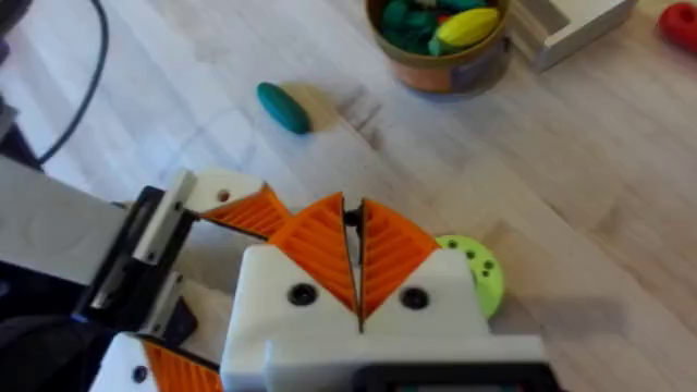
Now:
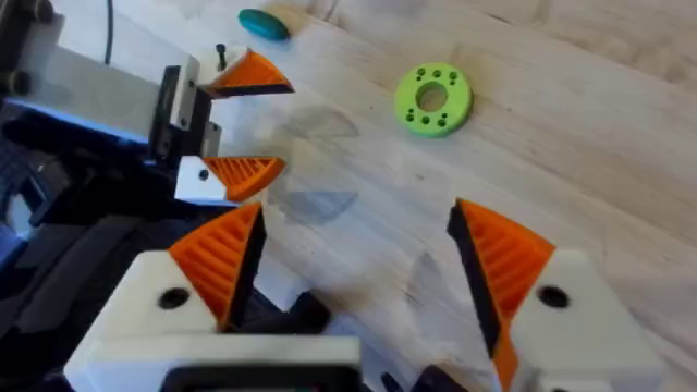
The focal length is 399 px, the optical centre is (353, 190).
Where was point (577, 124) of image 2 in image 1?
[615, 378]
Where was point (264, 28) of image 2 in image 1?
[282, 114]
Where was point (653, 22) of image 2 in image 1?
out of view
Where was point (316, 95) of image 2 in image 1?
hidden
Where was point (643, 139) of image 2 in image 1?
out of view
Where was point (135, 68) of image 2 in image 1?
[119, 93]
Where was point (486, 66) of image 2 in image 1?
[527, 263]
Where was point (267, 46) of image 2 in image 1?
[281, 131]
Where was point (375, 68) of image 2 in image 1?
[398, 210]
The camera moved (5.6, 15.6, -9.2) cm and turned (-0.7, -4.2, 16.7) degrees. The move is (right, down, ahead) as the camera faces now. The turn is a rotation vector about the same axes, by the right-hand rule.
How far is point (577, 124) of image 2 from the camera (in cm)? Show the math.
Match in image 1: (615, 378)
Lens distortion: small
Without the rotation = (615, 378) rotated by (0.7, 4.2, -16.7) degrees = (703, 291)
Parallax in y = 291 − 124 = 167 px
Pixels from centre = 291 − 190 = 101 px
Depth = (focal length × move down − pixels from centre × move ahead) ÷ parallax = (399 × 15.6 − 101 × (-9.2)) ÷ 167 = (6224.4 − (-929.2)) ÷ 167 = 7153.6 ÷ 167 = 42.8 cm
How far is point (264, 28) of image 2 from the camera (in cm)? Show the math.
Match in image 1: (282, 114)
Lens distortion: small
Without the rotation = (282, 114) rotated by (0.7, 4.2, -16.7) degrees = (292, 129)
Parallax in y = 129 − 28 = 101 px
Pixels from centre = 129 − 190 = -61 px
Depth = (focal length × move down − pixels from centre × move ahead) ÷ parallax = (399 × 15.6 − (-61) × (-9.2)) ÷ 101 = (6224.4 − 561.2) ÷ 101 = 5663.2 ÷ 101 = 56.1 cm
